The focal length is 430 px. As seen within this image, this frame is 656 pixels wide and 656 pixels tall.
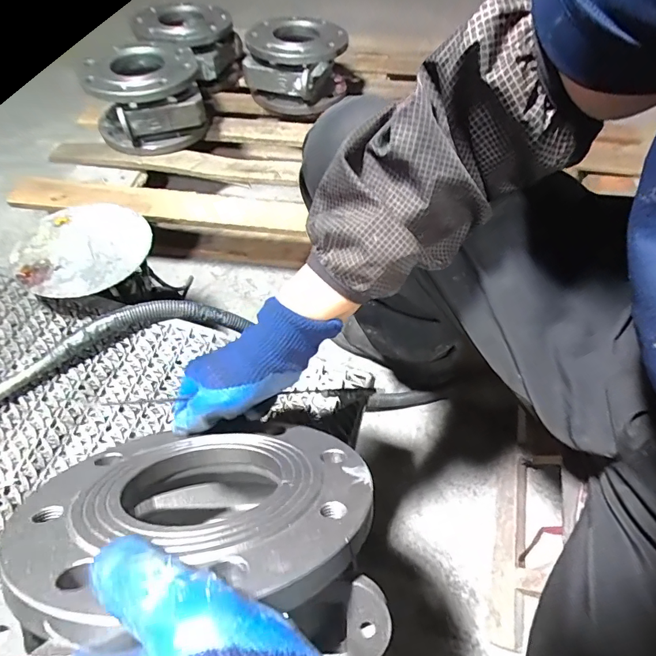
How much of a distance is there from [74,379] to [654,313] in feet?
1.751

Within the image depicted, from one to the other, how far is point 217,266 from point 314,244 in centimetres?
58.6

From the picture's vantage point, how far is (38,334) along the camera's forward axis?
522 mm

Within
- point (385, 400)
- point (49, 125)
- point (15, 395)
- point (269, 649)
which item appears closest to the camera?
point (269, 649)

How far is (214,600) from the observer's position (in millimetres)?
150

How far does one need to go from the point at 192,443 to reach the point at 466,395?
50.2cm

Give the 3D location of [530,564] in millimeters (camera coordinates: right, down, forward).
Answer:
(269, 315, 572)

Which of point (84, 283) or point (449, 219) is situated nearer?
point (449, 219)

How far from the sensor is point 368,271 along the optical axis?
0.295 m

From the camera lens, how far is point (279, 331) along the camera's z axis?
0.318 metres

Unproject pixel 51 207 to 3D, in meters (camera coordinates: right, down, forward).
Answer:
(-0.471, -0.205, 0.732)

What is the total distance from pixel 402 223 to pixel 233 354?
0.530ft

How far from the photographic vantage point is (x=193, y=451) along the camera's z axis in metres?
0.326

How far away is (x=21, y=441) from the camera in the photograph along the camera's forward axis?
0.449 metres

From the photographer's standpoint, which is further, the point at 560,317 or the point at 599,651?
the point at 560,317

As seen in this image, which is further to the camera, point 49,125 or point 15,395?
point 49,125

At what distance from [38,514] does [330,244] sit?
246 millimetres

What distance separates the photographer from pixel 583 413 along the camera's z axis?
1.109 ft

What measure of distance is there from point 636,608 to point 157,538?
265 millimetres

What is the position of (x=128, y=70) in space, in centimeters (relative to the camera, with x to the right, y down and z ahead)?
(-35.5, -46.0, 76.6)

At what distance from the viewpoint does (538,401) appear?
358 millimetres

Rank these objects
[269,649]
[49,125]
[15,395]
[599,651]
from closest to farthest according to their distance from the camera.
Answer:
[269,649], [599,651], [15,395], [49,125]

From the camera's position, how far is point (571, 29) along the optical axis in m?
0.195
